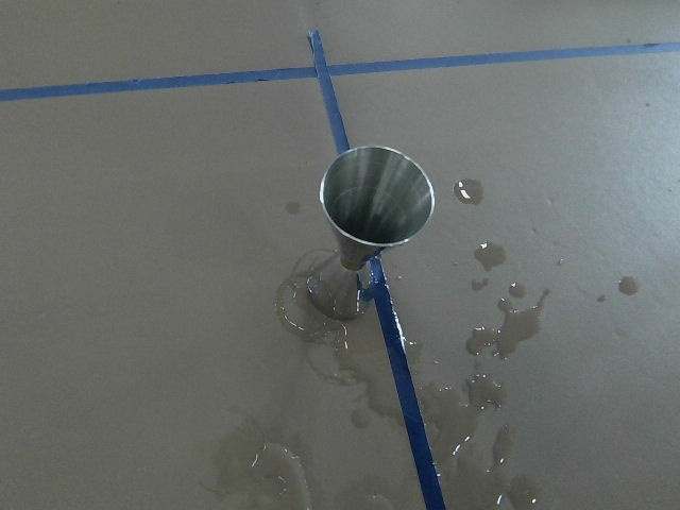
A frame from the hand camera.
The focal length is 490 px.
the jigger seen at (372, 213) depth estimate	234 mm
distance the jigger seen at (372, 213) to pixel (197, 283)	125 mm
camera distance difference pixel (209, 286) vs pixel (329, 208)	79 mm
closer to camera (pixel (7, 431) vs pixel (572, 409))	pixel (7, 431)
pixel (478, 388) depth	295 mm
